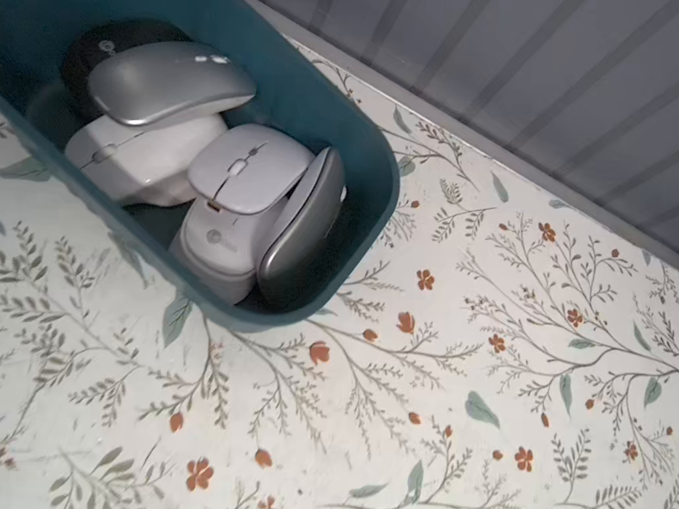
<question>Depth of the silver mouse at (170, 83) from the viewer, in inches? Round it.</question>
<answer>11</answer>
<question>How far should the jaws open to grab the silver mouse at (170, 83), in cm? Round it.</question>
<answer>5</answer>
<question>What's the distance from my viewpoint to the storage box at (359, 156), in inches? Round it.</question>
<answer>13</answer>
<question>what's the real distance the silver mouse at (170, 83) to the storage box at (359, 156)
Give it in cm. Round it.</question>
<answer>13</answer>
